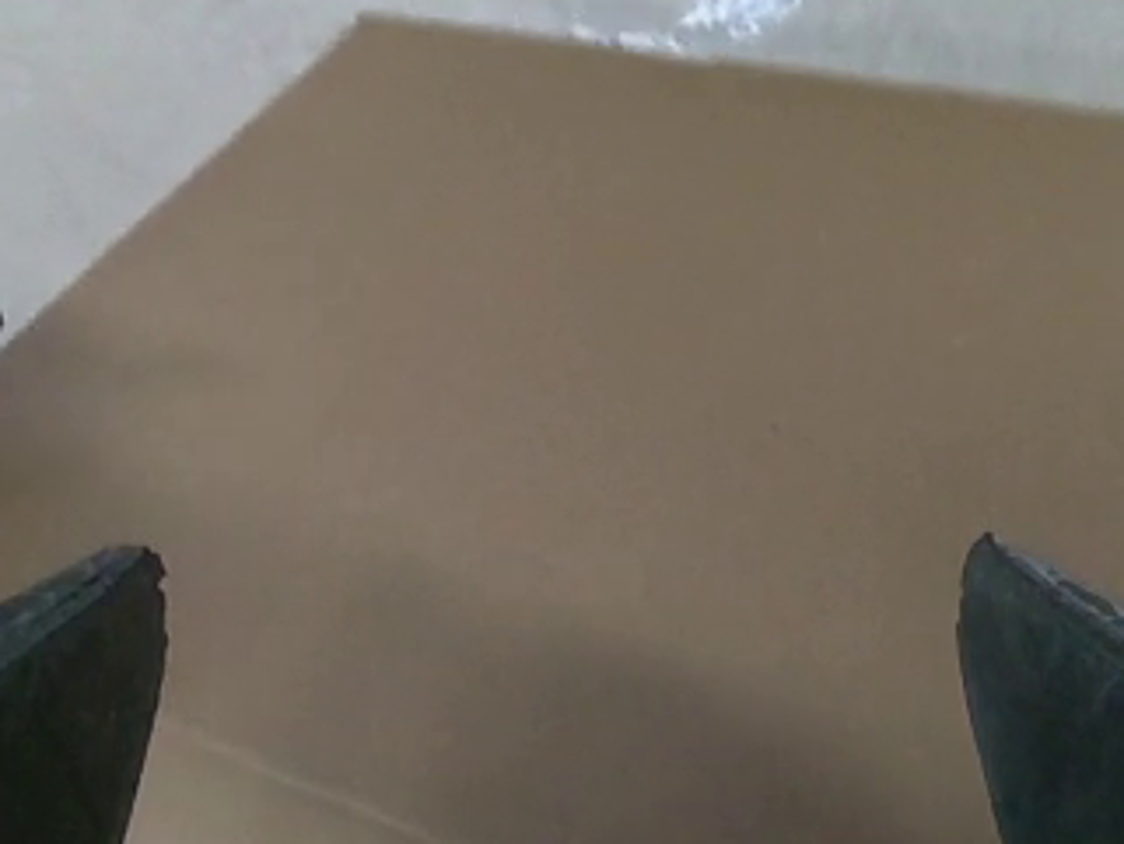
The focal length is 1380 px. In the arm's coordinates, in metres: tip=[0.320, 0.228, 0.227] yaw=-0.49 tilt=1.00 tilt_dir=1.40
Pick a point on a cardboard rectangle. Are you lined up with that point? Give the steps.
Cardboard rectangle: pixel (590, 653)
Spot straight below the gripper: (735, 544)
Error right in the picture ≈ -0.014 m
Error up in the picture ≈ -0.013 m
Picture right, in the arm's axes = (cos(yaw), sin(yaw)) = (cos(-0.49), sin(-0.49)) = (0.882, -0.471)
Picture up, in the arm's axes = (-sin(yaw), cos(yaw)) = (0.471, 0.882)
Move = error right × picture right + error up × picture up = -0.014 × (0.882, -0.471) + (-0.013) × (0.471, 0.882) = (-0.018, -0.005) m
Goal = tip + move = (0.320, 0.228) + (-0.018, -0.005) = (0.302, 0.223) m
Length of the move = √((-0.018)² + (-0.005)²) = 0.019 m
Lined up (within 0.02 m)? 0.019 < 0.02, so yes
